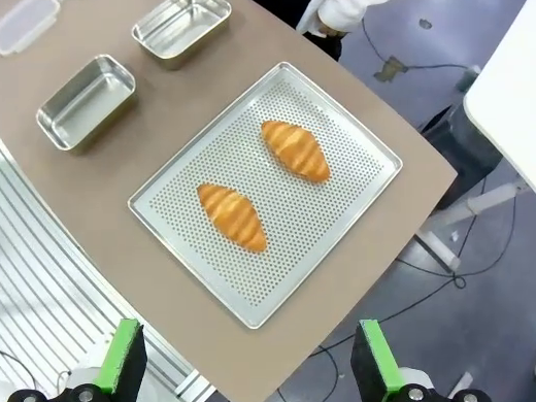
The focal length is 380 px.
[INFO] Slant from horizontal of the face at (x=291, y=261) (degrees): 3 degrees
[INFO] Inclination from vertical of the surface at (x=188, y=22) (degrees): 86 degrees
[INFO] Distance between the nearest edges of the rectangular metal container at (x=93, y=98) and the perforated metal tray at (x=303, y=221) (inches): 4.6 inches
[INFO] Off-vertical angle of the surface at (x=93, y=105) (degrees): 90 degrees
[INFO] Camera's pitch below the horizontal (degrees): 75 degrees
